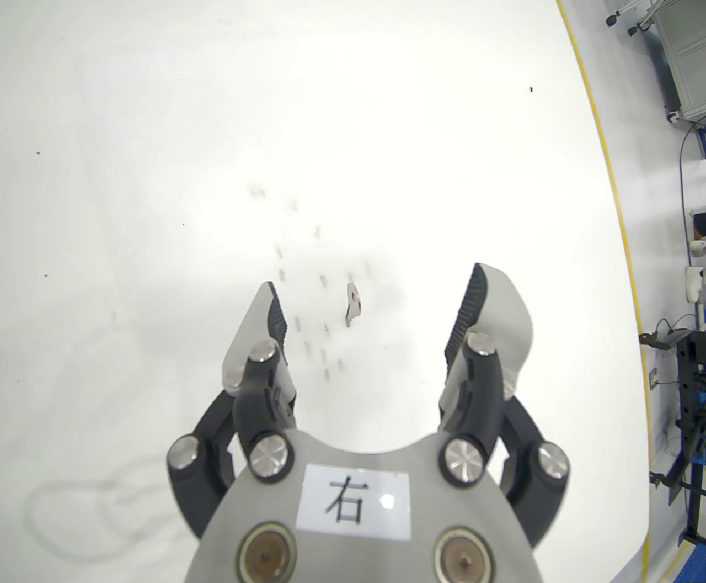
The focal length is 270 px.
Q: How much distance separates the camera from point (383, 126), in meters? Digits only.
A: 0.184
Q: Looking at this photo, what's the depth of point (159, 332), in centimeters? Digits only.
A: 13.5
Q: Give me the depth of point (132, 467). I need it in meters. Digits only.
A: 0.127
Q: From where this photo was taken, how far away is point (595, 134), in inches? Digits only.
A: 10.4
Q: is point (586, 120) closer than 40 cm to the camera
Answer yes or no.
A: yes
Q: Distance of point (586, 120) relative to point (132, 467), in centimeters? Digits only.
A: 46.2
